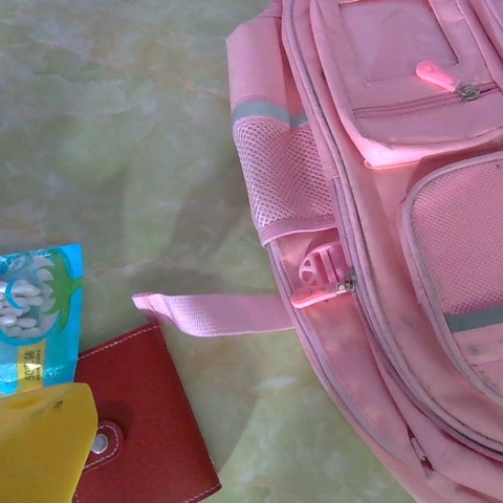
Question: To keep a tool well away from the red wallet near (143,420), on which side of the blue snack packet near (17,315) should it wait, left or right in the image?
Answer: Left

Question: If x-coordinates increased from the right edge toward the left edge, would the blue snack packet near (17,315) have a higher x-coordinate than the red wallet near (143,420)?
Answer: Yes

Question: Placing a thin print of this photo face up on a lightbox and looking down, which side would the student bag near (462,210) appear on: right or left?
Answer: Right

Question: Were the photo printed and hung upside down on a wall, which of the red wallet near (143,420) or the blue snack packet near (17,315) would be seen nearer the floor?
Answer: The blue snack packet

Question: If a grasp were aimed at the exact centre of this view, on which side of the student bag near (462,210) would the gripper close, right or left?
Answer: Left

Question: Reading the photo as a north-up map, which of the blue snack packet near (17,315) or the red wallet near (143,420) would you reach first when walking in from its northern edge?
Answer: The blue snack packet

